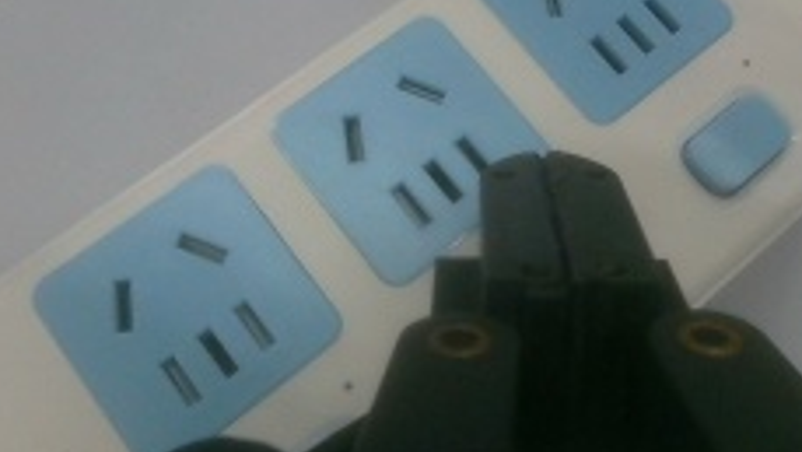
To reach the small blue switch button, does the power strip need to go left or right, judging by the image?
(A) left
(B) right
(B)
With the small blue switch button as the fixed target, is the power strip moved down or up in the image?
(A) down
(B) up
(A)
